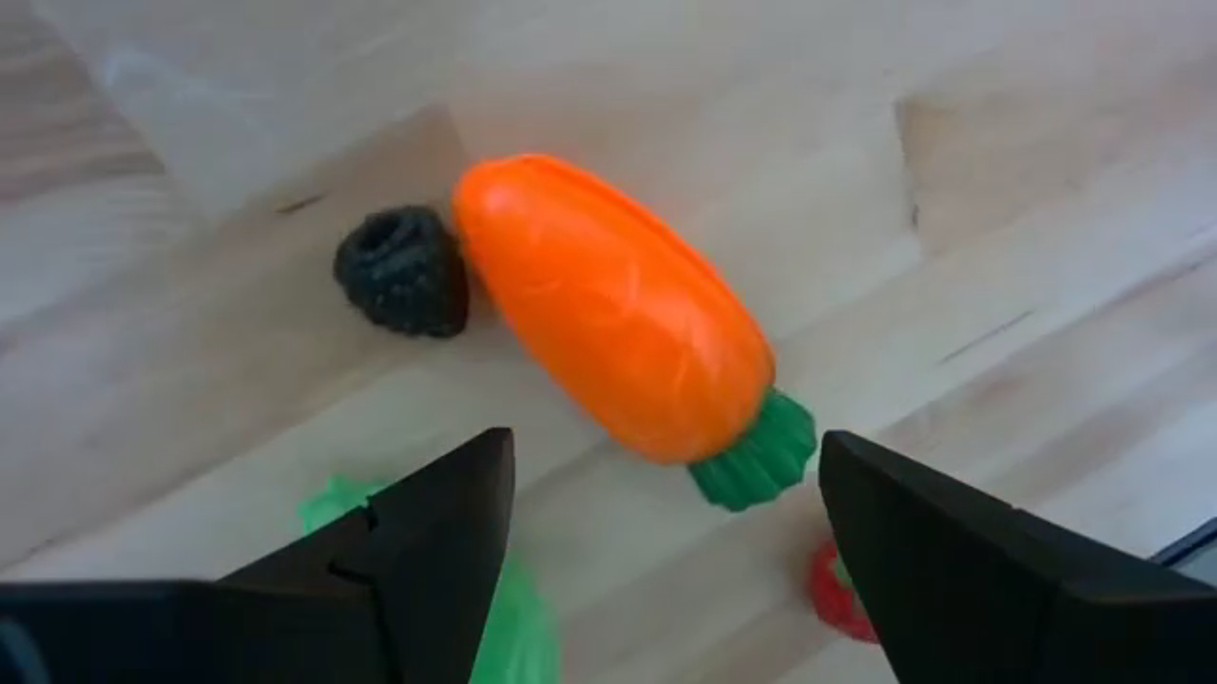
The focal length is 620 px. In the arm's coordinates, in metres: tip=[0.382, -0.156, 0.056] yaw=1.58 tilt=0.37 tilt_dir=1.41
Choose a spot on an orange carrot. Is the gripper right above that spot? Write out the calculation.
Orange carrot: pixel (613, 303)
Where the gripper would land: (649, 429)
Offset right in the picture ≈ -0.006 m
Offset up in the picture ≈ 0.025 m
Picture right, in the arm's axes = (cos(yaw), sin(yaw)) = (cos(1.58), sin(1.58)) = (-0.009, 1.000)
Picture up, in the arm's axes = (-sin(yaw), cos(yaw)) = (-1.000, -0.009)
Move = offset right × picture right + offset up × picture up = -0.006 × (-0.009, 1.000) + 0.025 × (-1.000, -0.009) = (-0.025, -0.006) m
New position = tip + move = (0.382, -0.156) + (-0.025, -0.006) = (0.357, -0.162) m
Distance to move = √((-0.025)² + (-0.006)²) = 0.026 m
Lined up (within 0.02 m)? 0.026 ≥ 0.02, so no
